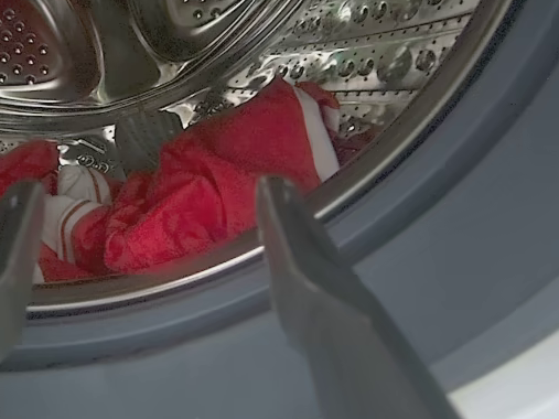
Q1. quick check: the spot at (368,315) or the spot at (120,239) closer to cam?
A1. The spot at (368,315).

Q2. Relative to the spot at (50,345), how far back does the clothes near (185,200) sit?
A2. Approximately 8.5 centimetres.

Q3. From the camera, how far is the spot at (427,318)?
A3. Approximately 21.8 centimetres.

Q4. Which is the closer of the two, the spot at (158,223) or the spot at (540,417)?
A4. The spot at (540,417).

